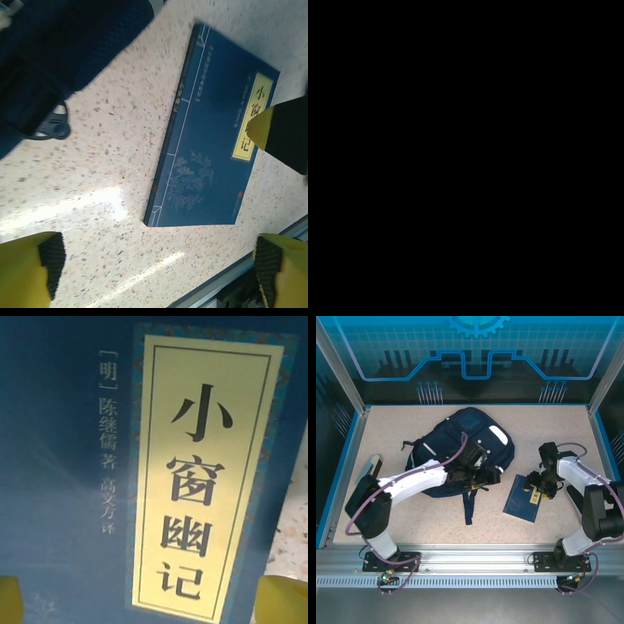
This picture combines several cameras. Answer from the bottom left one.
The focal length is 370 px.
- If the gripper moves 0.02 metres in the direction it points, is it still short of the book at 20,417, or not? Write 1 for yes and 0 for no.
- 1
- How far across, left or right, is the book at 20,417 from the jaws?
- Left by 3.4 centimetres
